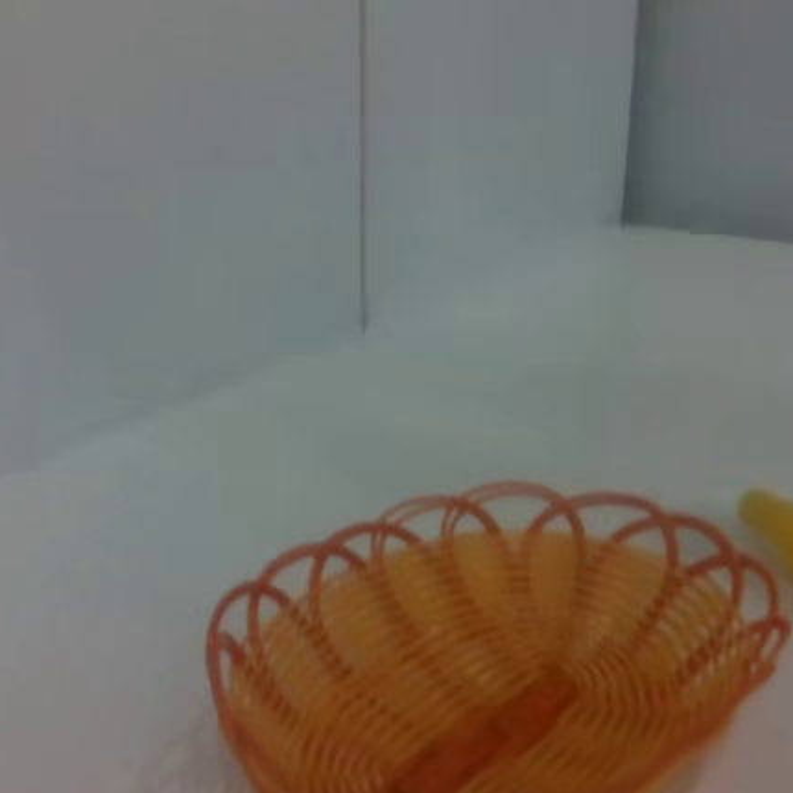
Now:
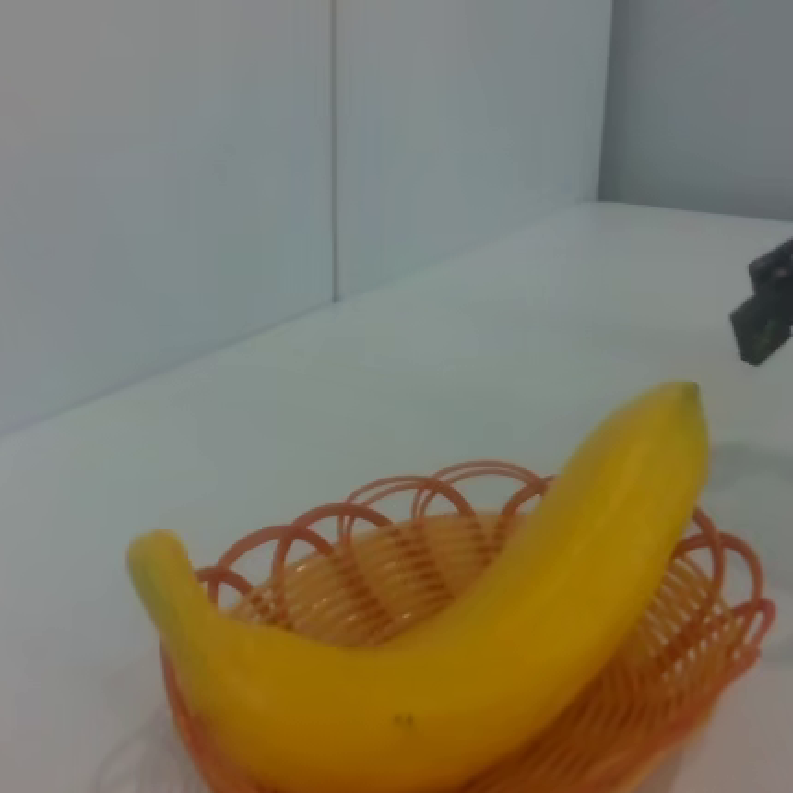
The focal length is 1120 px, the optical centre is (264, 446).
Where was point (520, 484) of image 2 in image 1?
[545, 504]
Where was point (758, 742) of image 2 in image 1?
[776, 750]
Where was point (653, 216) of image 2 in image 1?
[676, 236]
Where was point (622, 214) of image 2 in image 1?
[645, 235]
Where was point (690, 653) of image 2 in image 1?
[709, 667]
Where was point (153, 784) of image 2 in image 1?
[198, 787]
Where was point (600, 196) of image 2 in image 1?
[623, 216]
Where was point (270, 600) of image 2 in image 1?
[306, 613]
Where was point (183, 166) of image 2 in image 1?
[217, 194]
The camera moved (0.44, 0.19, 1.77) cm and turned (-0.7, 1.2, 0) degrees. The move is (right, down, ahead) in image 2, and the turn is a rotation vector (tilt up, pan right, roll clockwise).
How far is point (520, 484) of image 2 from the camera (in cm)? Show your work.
Same point in image 1: (545, 504)
Lens distortion: small
With the camera's turn undone = (545, 504) rotated by (0.7, -1.2, 0) degrees = (520, 490)
Shift in y = 490 - 484 = 6 px, too small to triangulate
Depth ~ 45.8 cm
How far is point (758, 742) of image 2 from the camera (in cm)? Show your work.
Same point in image 1: (776, 750)
Lens distortion: small
With the camera's turn undone = (776, 750) rotated by (0.7, -1.2, 0) degrees = (746, 733)
Shift in x = 746 - 758 = -12 px
Pixels from centre = 746 - 264 = 482 px
Depth = (focal length * move right - pixels from centre * move ahead) / shift = (1120 * 0.44 - 482 * 1.77) / (-12) = (492.8 - 853.14) / (-12) = -360.34 / (-12) = 30.0 cm
